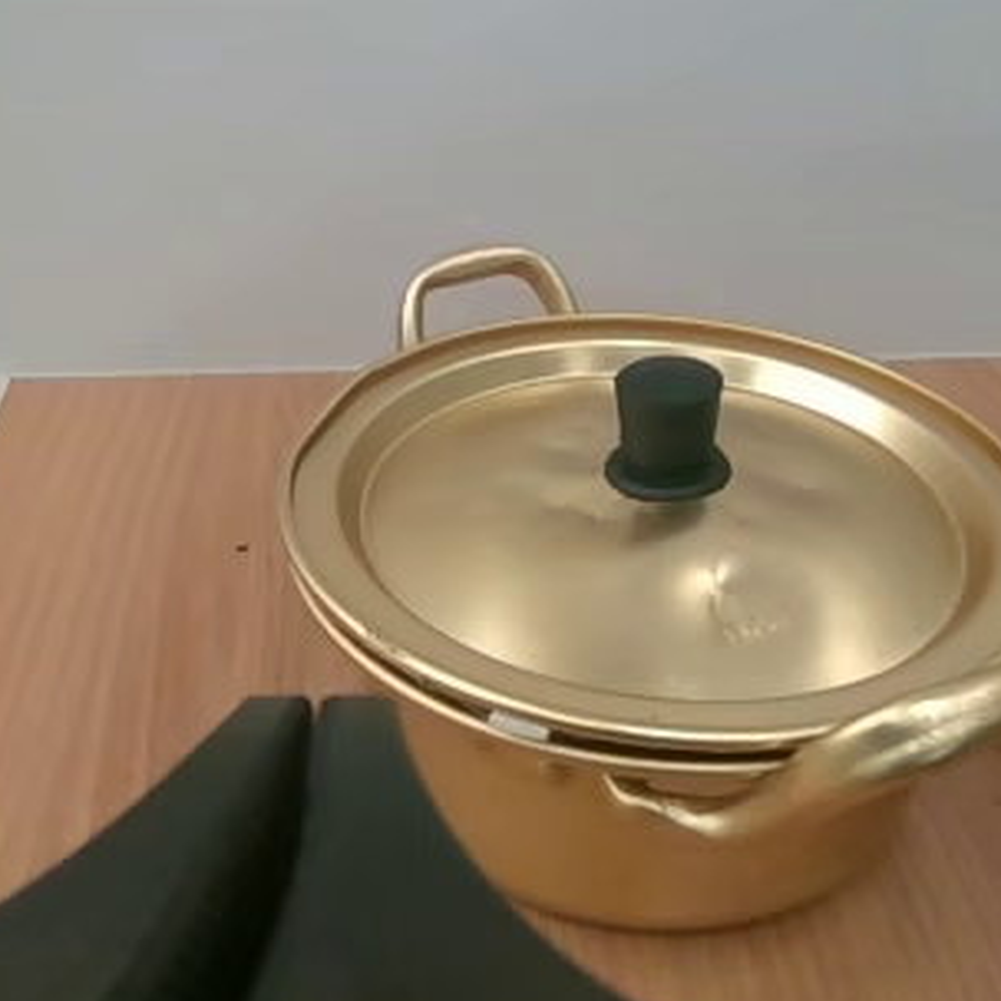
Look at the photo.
Query: In a selfie-style mirrored version of this photo, is the knob at (665,427) on the right side?
1. yes 2. no
Result: 2. no
Query: If a cloth is pulled across the picture starting from the left edge, which gets covered first: the knob at (665,427) or the lid at (500,530)?
1. the lid 2. the knob
Result: 1. the lid
